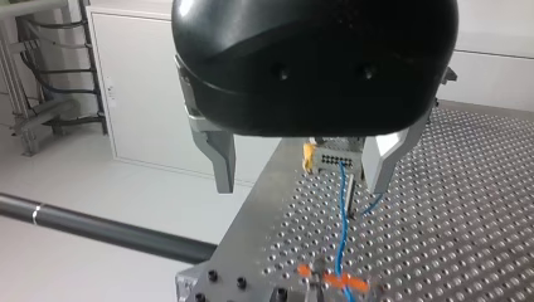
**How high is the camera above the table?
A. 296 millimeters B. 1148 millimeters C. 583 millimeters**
A

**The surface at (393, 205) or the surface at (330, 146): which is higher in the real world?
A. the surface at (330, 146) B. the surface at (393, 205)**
A

